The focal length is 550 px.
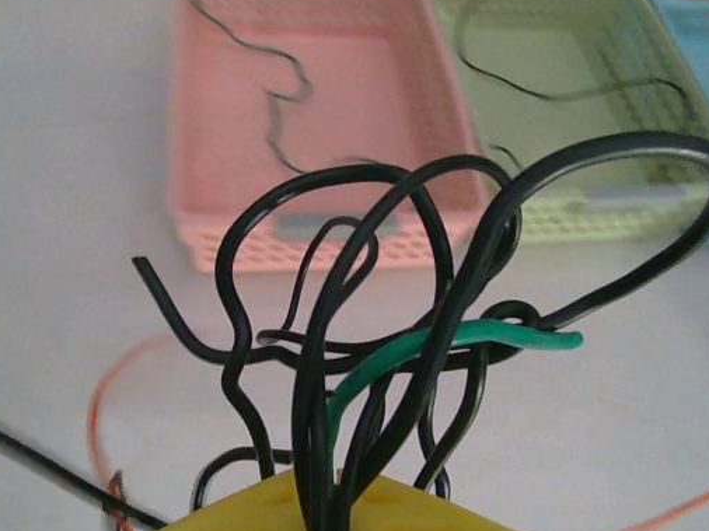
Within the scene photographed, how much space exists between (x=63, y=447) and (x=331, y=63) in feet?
1.325

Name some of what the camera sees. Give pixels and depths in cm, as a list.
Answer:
- pink basket (336, 90): 51.9 cm

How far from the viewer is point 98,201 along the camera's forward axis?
0.423 meters

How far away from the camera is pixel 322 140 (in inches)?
19.11

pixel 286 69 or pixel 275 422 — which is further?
pixel 286 69

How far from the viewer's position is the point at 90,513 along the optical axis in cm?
31.3

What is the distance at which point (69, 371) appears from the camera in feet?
1.158

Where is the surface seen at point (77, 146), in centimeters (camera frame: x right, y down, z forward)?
(-22.9, -9.9, 44.7)

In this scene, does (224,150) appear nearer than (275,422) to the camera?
No

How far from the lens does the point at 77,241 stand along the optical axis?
1.321 ft

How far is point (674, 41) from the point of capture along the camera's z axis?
1.648ft

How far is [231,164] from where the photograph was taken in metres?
0.456

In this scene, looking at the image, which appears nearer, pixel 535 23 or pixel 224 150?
pixel 224 150

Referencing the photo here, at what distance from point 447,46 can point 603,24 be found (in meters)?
0.230

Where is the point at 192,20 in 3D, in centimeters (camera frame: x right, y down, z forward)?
(-14.2, -21.4, 48.1)

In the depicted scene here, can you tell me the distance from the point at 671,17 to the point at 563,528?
0.540 metres

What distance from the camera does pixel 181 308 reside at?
38.9 centimetres

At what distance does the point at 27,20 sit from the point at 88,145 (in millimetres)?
170
